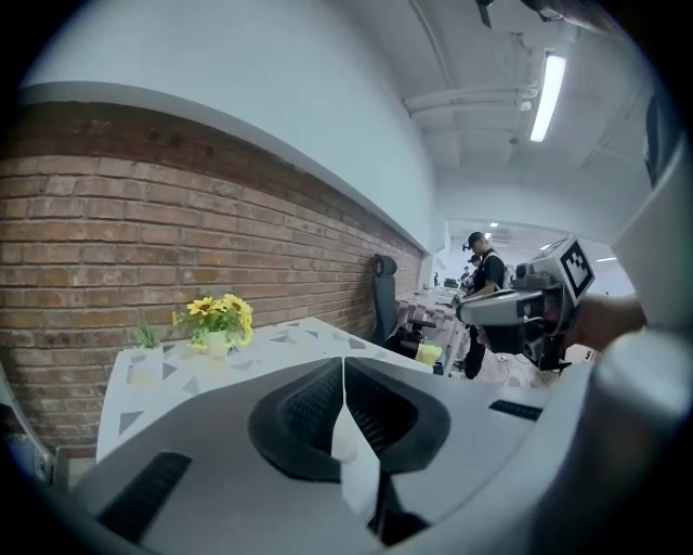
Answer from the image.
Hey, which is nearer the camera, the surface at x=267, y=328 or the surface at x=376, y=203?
The surface at x=267, y=328.

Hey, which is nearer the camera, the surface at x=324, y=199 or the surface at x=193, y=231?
The surface at x=193, y=231.

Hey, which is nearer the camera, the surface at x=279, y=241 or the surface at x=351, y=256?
The surface at x=279, y=241.

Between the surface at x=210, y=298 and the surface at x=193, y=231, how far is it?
21.1 centimeters.

